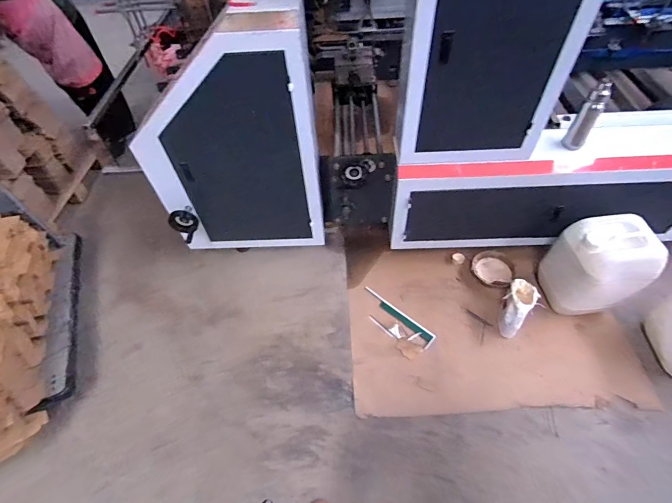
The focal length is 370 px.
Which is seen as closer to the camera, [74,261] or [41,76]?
[74,261]

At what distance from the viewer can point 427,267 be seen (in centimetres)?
195.4

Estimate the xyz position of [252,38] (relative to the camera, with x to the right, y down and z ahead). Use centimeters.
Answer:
(-24.1, -61.6, 105.6)

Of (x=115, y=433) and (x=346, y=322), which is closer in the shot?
(x=115, y=433)

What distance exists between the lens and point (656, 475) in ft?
4.560

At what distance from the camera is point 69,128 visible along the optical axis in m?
2.256

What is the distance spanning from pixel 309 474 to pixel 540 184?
1539mm

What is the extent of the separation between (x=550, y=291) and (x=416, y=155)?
100.0 centimetres

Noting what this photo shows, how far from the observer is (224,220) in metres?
1.736

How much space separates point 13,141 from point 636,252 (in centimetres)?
294.3

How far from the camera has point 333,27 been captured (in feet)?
6.269

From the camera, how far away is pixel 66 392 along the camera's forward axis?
4.755 feet

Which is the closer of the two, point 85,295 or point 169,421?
point 169,421

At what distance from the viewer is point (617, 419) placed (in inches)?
57.97

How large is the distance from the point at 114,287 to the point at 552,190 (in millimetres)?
2169

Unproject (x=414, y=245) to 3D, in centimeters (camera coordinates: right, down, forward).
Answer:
(42.1, -3.3, 195.9)

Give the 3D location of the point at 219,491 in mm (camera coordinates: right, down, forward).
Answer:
(-416, 855, 1301)

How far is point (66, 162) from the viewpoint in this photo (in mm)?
2212

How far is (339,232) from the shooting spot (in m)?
2.016

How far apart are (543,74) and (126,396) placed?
1.919 meters

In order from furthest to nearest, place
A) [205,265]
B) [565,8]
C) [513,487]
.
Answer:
1. [205,265]
2. [513,487]
3. [565,8]

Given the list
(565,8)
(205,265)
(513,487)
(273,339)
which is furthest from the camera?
(205,265)

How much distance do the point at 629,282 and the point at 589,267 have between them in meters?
0.165
